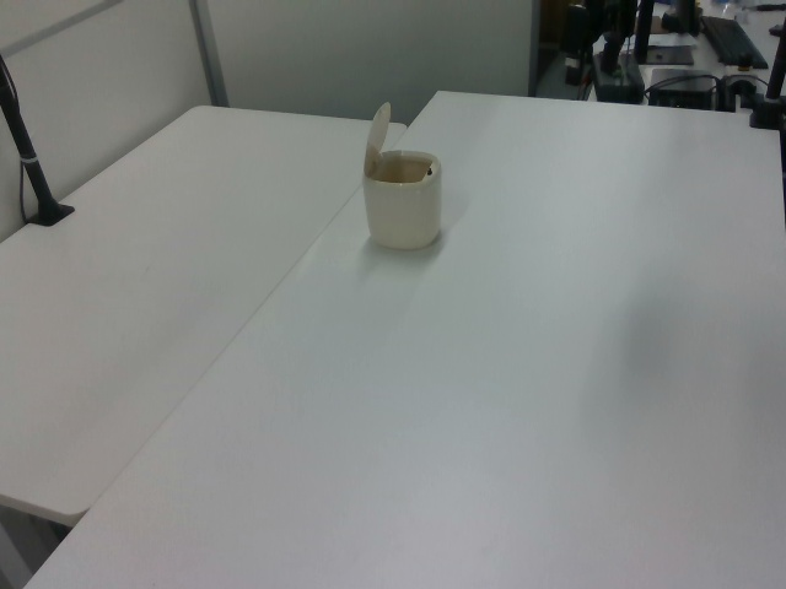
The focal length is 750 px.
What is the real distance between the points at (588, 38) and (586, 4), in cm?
4.2
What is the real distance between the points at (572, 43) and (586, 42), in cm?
1.8
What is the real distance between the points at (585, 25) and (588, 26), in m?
0.037
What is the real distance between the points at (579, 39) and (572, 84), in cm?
6.9
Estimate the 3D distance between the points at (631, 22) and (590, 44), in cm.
10.6
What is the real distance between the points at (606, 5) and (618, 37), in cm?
7.1
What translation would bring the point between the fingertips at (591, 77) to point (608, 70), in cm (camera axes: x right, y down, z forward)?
3.1, -1.8, 2.5
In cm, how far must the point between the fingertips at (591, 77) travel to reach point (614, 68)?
4.5
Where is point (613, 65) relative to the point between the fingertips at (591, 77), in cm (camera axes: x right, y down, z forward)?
3.6, -2.2, 1.7
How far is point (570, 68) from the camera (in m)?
0.991
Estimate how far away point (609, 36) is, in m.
1.044
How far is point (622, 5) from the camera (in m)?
0.997
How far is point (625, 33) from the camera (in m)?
1.043
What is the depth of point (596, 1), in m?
0.952
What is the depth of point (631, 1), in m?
1.015
